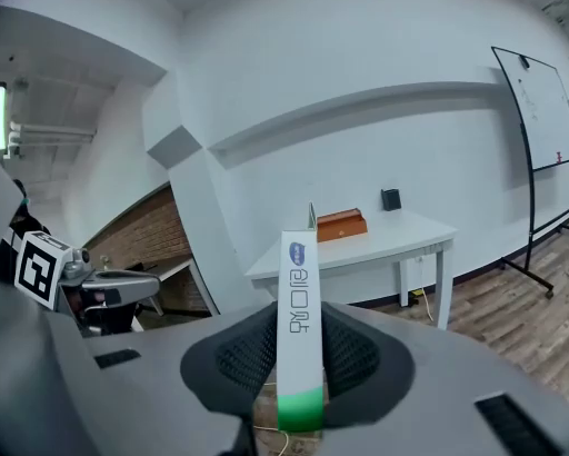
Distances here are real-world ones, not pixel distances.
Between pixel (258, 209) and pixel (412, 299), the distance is 1407 millimeters.
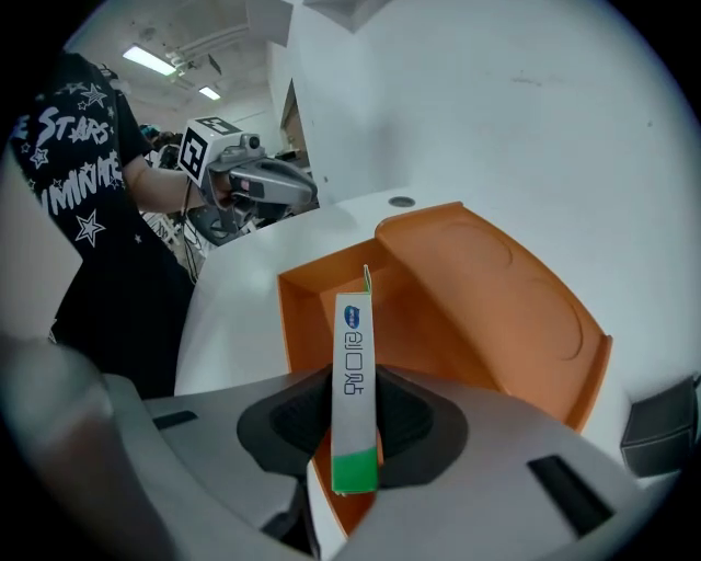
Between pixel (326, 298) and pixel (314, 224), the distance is 250 millimeters.
